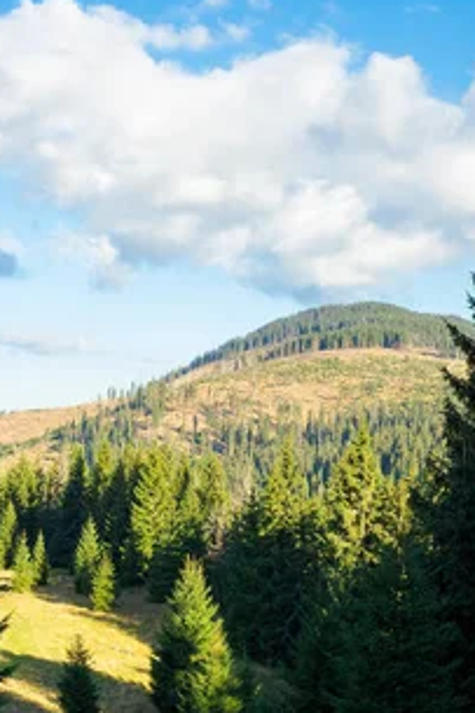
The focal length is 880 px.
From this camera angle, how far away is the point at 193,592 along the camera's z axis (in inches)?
1867

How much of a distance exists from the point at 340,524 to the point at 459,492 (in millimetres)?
36904

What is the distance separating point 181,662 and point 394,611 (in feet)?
115

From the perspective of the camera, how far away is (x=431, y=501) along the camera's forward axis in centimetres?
1895

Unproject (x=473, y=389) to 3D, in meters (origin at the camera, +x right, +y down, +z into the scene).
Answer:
(5.34, 0.75, 19.48)

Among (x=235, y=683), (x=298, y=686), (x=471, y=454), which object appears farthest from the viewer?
(x=235, y=683)

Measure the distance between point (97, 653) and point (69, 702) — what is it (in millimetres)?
19244

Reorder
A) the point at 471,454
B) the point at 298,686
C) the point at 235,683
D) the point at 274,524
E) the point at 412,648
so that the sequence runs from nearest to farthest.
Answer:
the point at 412,648, the point at 471,454, the point at 298,686, the point at 235,683, the point at 274,524

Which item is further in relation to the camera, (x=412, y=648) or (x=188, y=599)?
(x=188, y=599)

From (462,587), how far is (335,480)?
39639 mm

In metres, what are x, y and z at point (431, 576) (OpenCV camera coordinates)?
(3.85, 4.37, 16.83)

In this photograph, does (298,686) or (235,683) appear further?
(235,683)

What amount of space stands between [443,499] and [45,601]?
209 feet

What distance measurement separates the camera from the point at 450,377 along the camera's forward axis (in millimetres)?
19411

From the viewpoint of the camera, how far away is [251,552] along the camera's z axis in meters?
64.1

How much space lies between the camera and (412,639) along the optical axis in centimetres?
1482

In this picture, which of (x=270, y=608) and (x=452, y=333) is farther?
(x=270, y=608)

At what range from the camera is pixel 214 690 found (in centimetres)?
4338

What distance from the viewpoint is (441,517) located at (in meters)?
17.5

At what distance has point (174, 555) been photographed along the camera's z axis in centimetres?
7894

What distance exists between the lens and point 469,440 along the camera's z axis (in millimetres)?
18732

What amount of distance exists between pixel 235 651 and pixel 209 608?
1756cm

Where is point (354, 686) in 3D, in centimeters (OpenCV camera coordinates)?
(205, 581, 1481)
